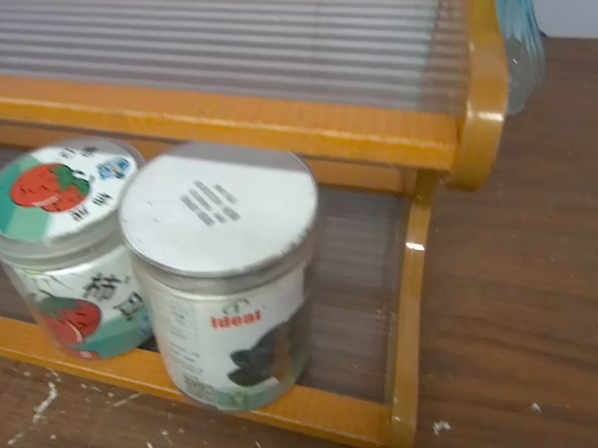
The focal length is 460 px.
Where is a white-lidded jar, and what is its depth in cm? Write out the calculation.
Pixel: (220, 205)
Edge pixels: (136, 272), (309, 282)
Size in the image = sqrt((309 - 136)**2 + (282 - 272)**2) = 173 px
Actual size ~ 7.0 cm
Depth = focal length * actual size / size in the image = 460 * 7.0 / 173 = 18.6 cm
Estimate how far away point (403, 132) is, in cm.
14.9
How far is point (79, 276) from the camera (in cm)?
21.2
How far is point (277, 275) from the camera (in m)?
0.174
